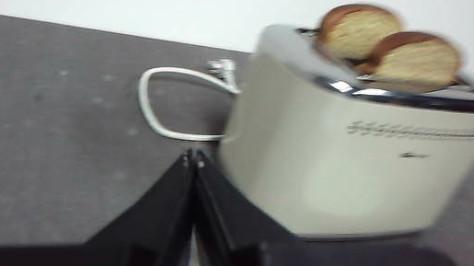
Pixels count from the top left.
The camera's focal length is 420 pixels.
To extend this photo's scene beyond the cream toaster, continuing away from the gripper, should I add canvas on the left or right edge?
A: right
B: left
A
Which side of the image, left or right, is farther from the cream toaster?
A: right
B: left
B
